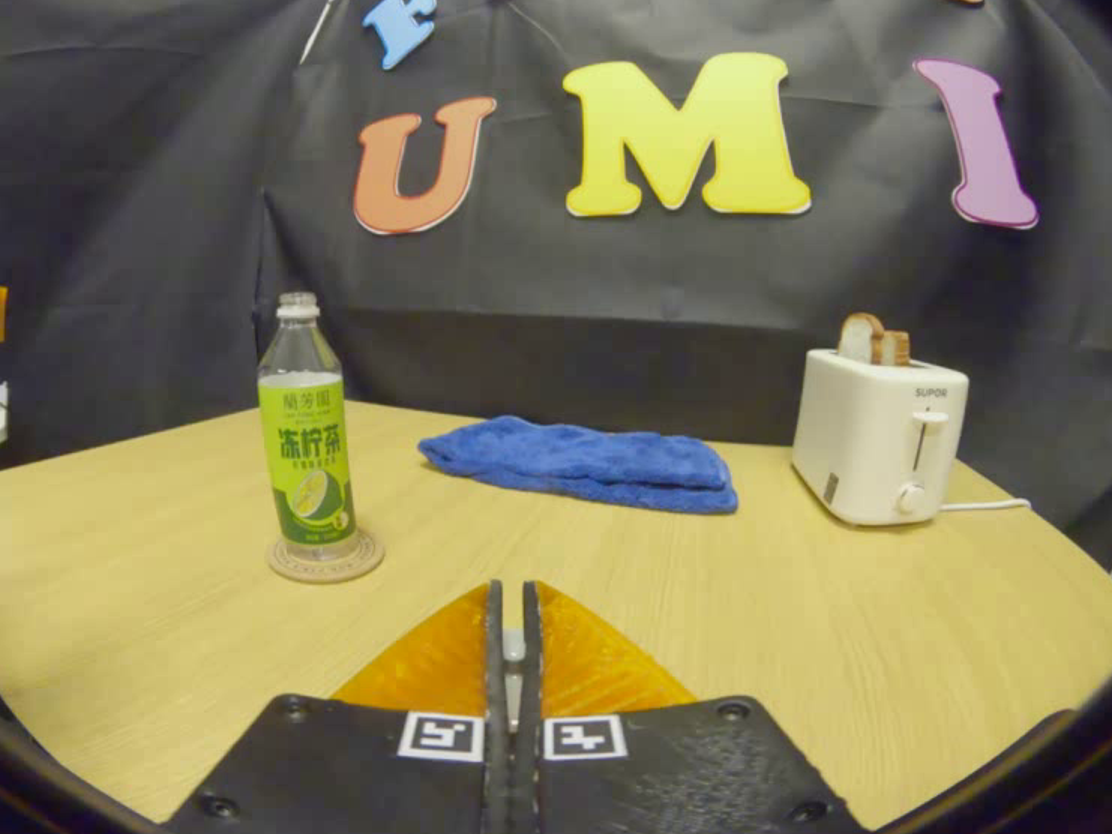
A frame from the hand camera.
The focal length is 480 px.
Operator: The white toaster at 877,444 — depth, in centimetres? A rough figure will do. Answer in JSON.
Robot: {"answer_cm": 34}
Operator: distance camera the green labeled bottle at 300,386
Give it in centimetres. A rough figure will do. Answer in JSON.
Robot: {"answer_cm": 29}
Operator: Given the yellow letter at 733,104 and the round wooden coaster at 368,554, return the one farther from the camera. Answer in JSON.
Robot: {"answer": "yellow letter"}
